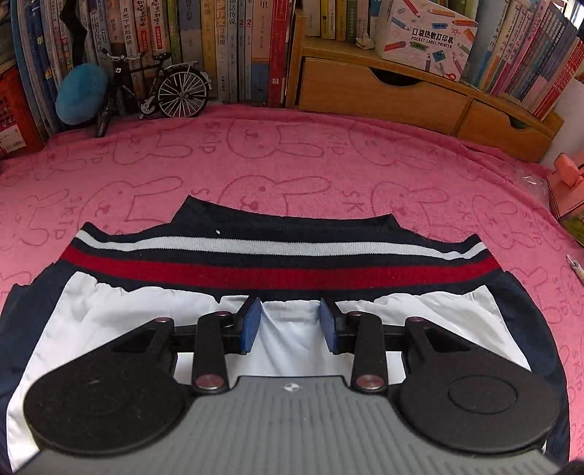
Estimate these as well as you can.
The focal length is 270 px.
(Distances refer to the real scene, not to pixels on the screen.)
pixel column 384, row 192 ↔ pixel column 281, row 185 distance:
10 cm
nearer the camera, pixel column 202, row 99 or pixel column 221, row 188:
pixel column 221, row 188
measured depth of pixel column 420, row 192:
26 cm
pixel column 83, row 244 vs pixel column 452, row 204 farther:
pixel column 452, row 204
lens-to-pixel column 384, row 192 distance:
25 cm
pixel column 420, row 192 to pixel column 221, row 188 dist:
20 cm
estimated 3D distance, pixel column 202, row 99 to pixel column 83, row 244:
22 cm
